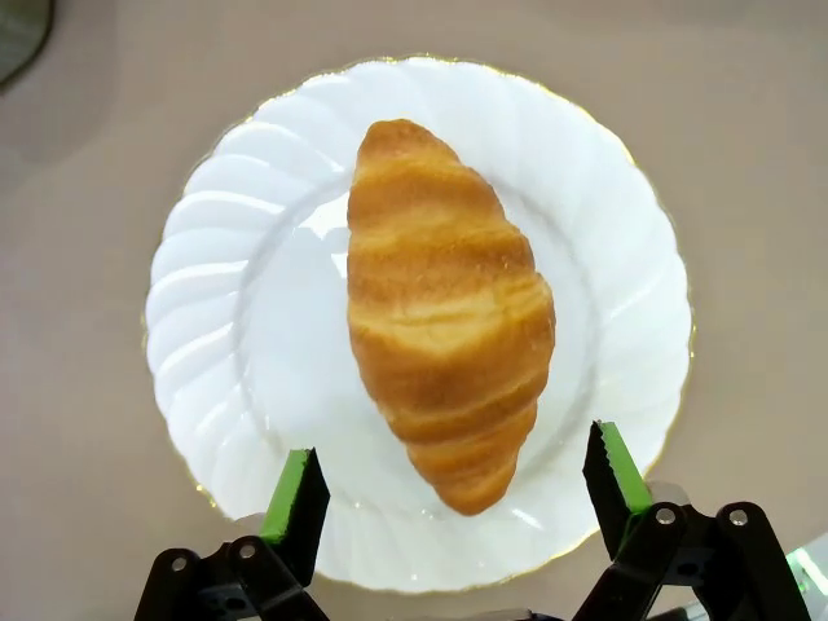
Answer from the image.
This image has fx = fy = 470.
Query: need width of the bread
(in millimetres) Format: JSON
Result: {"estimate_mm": 68}
Query: Distance from camera: which is greater, the plate or the bread? Format: JSON
Result: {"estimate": "plate"}
Query: Next, the distance between the bread at (446, 312) and the plate at (208, 325). (in millimetres) Format: JSON
Result: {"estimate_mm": 102}
